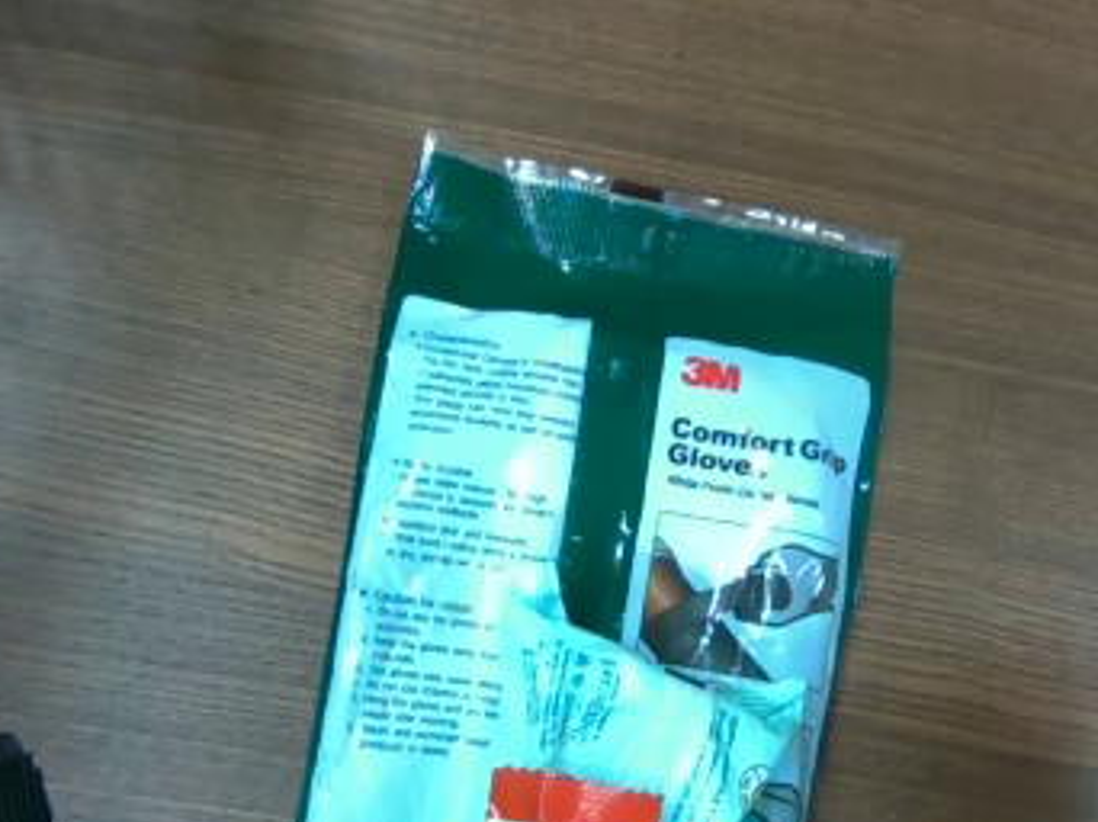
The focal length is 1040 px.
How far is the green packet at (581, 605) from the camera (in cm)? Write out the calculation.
True size: about 12.7 cm
Opposite edges: (346, 566), (837, 649)
Size in the image = sqrt((837 - 346)^2 + (649 - 566)^2) = 498 px
Depth = focal length * true size / size in the image = 1040 * 12.7 / 498 = 26.5 cm
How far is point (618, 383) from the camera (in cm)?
27.5
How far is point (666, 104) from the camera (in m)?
0.304
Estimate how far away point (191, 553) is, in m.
0.266
